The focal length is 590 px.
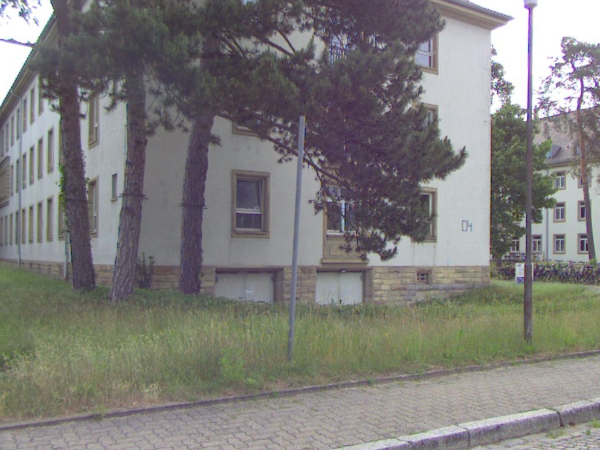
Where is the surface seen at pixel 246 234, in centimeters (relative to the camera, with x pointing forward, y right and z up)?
(2089, -191, -33)

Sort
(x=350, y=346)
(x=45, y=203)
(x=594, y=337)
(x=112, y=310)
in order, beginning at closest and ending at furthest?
(x=350, y=346) < (x=594, y=337) < (x=112, y=310) < (x=45, y=203)

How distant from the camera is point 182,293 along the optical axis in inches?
524

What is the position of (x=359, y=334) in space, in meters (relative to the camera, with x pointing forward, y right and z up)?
(8.32, 0.83, -1.49)

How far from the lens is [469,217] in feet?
89.5

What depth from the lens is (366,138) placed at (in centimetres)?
1553

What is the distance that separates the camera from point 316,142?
17.4 m

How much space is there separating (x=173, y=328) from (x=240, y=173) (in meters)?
13.9

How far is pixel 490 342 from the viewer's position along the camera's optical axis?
8.31 metres

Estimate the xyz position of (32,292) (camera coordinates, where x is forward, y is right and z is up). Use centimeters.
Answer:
(1465, -672, -162)

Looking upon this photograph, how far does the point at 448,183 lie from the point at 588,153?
37.4 metres

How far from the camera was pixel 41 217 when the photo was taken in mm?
31917

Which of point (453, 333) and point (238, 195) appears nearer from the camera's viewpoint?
point (453, 333)

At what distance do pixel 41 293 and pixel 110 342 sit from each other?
7833 millimetres

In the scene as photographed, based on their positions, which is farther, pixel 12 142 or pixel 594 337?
pixel 12 142

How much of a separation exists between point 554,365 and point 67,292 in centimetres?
1038

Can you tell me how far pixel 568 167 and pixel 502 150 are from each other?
32.8 m

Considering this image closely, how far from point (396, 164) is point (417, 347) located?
22.0 feet

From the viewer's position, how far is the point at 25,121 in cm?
3688

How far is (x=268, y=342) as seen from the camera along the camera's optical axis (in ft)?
22.5

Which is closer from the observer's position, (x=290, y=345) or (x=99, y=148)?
(x=290, y=345)

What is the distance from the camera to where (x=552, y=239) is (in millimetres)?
69693

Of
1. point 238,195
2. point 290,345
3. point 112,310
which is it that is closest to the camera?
point 290,345
